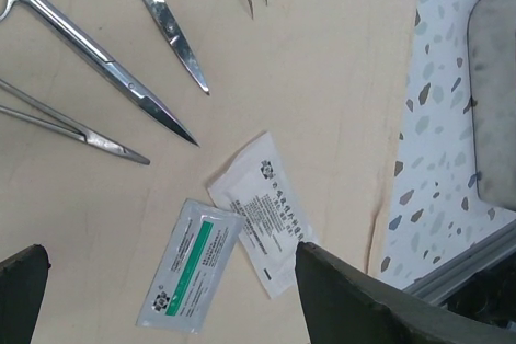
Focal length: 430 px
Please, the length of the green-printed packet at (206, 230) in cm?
Probably 9.1 centimeters.
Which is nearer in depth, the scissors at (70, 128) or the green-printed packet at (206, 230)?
The scissors is in front.
